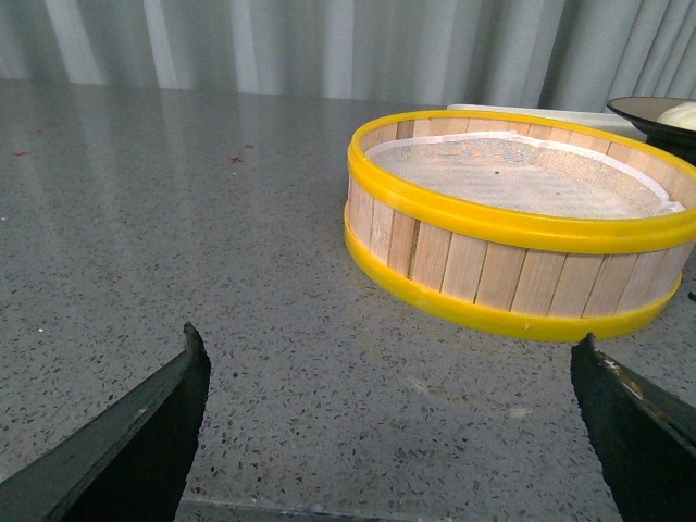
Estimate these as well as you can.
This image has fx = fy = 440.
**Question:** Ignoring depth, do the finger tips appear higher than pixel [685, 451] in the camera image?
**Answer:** yes

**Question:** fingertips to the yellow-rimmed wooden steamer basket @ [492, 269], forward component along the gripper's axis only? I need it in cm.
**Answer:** approximately 10.4 centimeters

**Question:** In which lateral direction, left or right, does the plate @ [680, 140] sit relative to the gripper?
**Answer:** right

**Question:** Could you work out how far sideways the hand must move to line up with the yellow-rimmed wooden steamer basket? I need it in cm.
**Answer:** 6.1 centimeters to the right

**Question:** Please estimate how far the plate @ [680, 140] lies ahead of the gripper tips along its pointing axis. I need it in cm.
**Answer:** approximately 26.5 centimeters

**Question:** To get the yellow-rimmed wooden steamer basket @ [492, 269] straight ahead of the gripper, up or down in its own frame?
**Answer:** down

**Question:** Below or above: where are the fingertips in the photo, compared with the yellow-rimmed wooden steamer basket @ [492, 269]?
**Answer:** below

